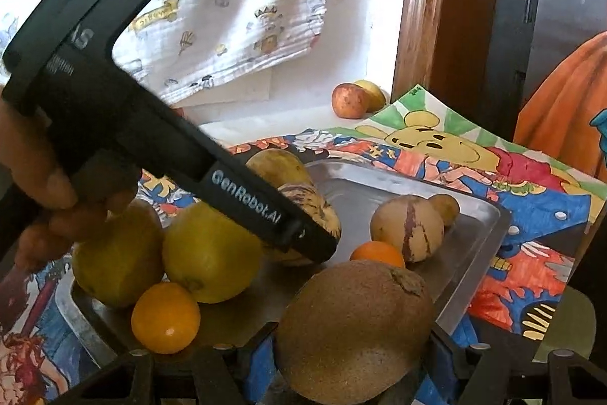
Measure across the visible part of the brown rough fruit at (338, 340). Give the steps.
Actual span: about 5.7 cm
Endpoints: (283, 380), (423, 280)
Span in the image = sqrt((423 - 283)^2 + (380 - 280)^2) = 172 px
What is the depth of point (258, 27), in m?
0.466
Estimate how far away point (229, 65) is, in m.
0.472
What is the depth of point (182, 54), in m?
0.421
